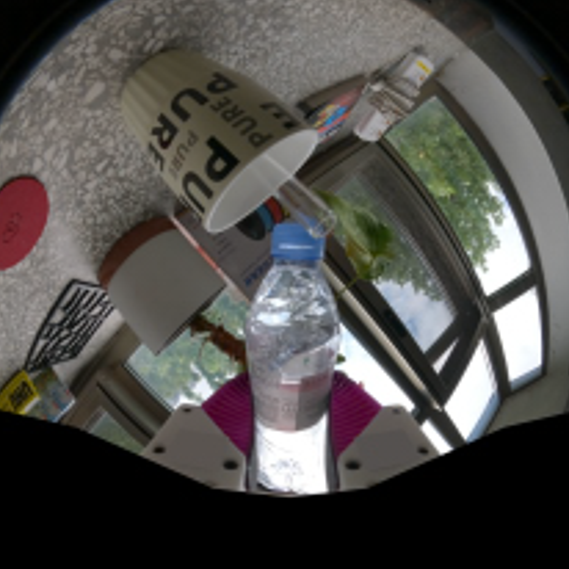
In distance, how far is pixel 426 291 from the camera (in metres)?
0.909

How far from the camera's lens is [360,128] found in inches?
19.07

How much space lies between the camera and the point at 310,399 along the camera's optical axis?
0.109 meters

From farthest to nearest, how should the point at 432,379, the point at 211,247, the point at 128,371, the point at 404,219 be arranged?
the point at 404,219 > the point at 432,379 > the point at 128,371 > the point at 211,247

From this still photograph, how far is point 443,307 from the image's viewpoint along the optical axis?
3.053 ft

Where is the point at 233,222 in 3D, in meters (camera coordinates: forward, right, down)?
(0.165, -0.036, -0.044)

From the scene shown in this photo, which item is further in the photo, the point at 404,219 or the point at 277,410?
the point at 404,219

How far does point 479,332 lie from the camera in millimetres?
891

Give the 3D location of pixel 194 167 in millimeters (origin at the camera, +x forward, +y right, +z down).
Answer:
(97, -42, -54)

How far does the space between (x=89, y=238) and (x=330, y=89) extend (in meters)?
0.440

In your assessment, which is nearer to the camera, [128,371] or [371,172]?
[128,371]

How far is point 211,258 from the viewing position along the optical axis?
373 millimetres

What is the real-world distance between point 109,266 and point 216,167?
0.905 ft

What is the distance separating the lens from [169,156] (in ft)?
0.324

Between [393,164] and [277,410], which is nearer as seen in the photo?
[277,410]

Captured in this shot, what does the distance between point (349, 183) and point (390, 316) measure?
0.510 m

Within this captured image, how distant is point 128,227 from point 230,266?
0.173 meters

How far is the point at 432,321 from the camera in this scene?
0.908m

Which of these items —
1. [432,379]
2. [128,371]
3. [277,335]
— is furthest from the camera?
[432,379]

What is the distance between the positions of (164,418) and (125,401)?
14.1 cm

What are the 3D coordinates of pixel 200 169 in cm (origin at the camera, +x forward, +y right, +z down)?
(9.6, -3.9, -5.2)

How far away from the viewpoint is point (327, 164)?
0.733 m

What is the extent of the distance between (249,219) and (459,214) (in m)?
1.027
